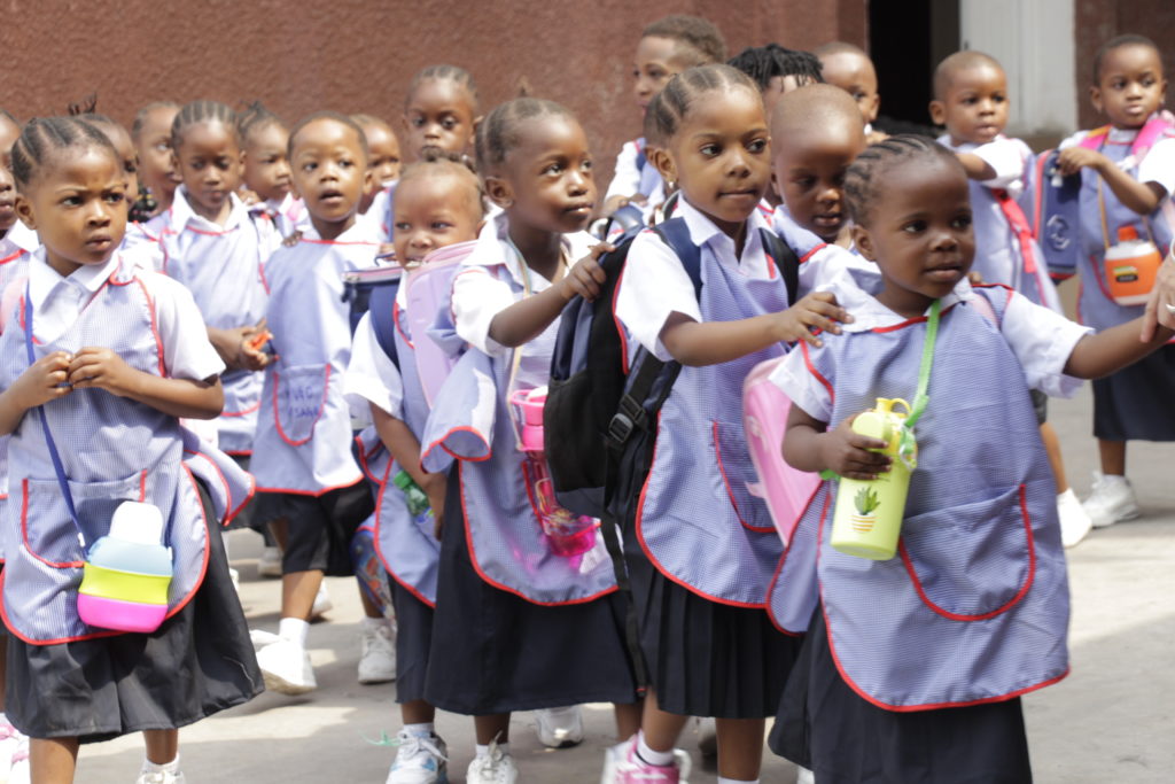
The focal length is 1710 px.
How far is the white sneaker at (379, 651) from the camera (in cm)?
486.7
